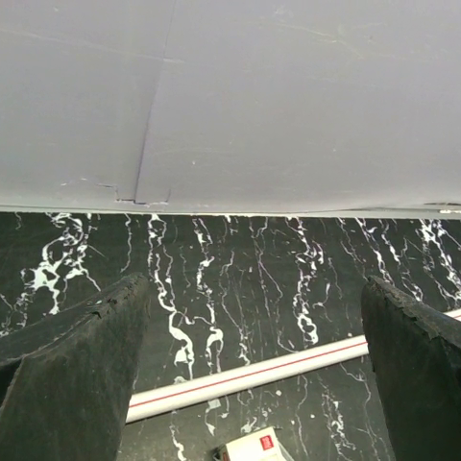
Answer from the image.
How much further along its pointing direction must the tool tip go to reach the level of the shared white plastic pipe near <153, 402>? 5.5 cm
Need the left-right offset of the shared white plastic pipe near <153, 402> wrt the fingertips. left: 10.7 cm
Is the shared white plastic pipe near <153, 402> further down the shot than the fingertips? yes
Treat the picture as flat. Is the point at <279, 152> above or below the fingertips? above
